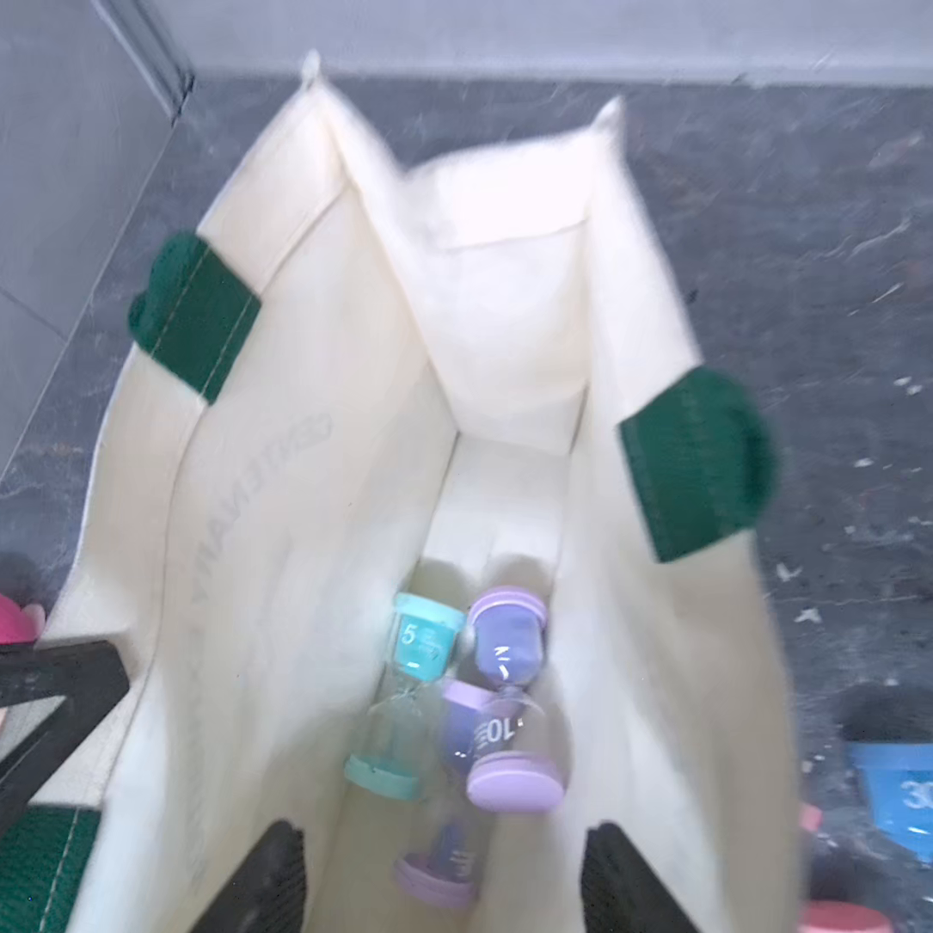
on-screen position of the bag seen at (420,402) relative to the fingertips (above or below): above
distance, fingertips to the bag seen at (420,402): 24.5 cm
